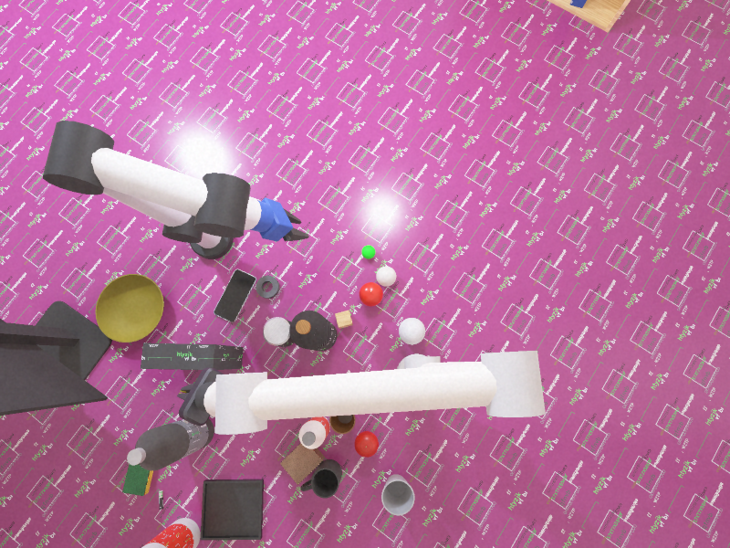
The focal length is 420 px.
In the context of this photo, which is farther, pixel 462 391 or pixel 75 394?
pixel 75 394

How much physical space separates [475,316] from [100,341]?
106.6 cm

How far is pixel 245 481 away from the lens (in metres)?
1.114

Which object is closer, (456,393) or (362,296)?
(456,393)

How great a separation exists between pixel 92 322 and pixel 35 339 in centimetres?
16.9

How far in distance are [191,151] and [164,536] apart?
1.056 metres

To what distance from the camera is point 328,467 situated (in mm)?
1051

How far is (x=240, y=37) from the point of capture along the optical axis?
4.605 feet

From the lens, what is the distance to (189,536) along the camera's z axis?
1.053 meters

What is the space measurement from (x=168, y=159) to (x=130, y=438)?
824 millimetres

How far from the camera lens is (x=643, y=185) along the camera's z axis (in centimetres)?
126.2

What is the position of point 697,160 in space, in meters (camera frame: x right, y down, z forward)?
(0.998, -0.341, 1.273)

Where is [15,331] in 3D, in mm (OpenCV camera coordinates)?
(-827, 137, 1003)

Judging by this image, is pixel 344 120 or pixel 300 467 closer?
pixel 300 467

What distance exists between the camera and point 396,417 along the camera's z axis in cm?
115.0

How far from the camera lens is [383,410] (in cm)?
66.1

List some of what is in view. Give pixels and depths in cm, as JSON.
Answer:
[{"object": "bottle", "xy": [314, 432], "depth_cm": 100.1}, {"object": "box", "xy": [191, 356], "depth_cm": 98.5}, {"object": "phone", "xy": [234, 296], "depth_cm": 122.1}]

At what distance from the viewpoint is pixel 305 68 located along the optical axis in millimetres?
1374
